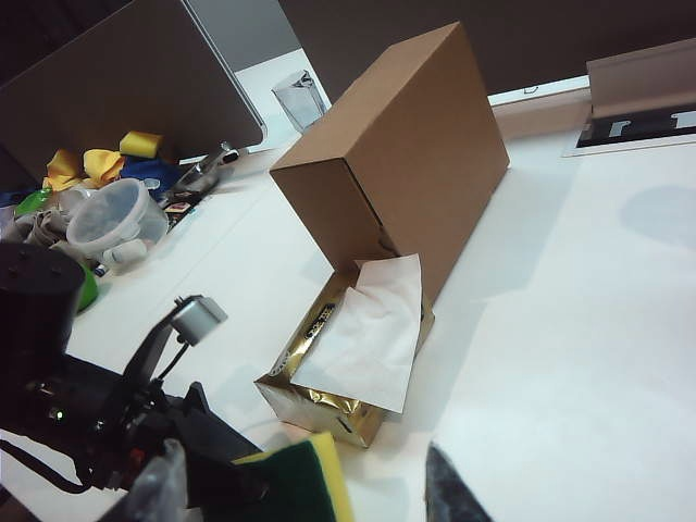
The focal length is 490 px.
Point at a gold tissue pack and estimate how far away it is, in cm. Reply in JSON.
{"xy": [338, 381], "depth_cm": 37.0}
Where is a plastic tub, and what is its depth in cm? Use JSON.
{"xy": [114, 218], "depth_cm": 92.6}
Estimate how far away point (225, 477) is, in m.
0.306
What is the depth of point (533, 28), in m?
0.609
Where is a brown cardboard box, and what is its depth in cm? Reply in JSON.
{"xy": [402, 163], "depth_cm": 41.9}
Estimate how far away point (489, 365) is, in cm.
38.8
